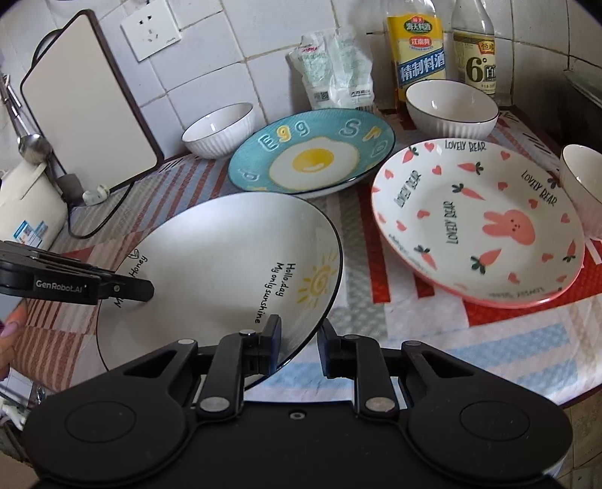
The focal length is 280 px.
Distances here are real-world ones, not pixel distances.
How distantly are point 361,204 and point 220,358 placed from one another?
224 mm

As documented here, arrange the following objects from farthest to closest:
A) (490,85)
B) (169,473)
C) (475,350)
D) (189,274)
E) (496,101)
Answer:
(496,101) → (490,85) → (189,274) → (475,350) → (169,473)

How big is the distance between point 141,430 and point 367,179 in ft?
0.967

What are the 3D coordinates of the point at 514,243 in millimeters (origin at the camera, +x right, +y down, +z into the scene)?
(184, -15, 184)

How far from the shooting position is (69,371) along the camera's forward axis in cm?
23.5

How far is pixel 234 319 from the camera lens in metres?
0.184

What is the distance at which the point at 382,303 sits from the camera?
19.8 cm

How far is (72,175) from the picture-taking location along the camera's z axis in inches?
17.87

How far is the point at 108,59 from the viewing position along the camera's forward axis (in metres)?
0.292

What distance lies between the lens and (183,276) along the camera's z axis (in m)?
0.214

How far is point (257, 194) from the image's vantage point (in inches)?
8.49

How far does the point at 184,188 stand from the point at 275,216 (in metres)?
0.242

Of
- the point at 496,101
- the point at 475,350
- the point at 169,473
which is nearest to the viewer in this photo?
the point at 169,473

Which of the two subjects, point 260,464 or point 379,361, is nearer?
point 260,464

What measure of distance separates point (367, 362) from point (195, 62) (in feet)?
1.555

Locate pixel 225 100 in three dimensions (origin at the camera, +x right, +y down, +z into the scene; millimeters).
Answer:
(-119, -268, 403)

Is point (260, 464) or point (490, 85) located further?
point (490, 85)

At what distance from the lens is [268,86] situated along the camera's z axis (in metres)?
0.384

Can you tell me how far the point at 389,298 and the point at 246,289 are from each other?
0.343 feet

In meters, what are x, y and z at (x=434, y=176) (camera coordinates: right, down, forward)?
(0.139, -0.086, 0.249)

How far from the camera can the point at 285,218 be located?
0.202 metres

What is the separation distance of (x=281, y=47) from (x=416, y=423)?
0.455 meters

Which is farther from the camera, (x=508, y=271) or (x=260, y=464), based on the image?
(x=508, y=271)
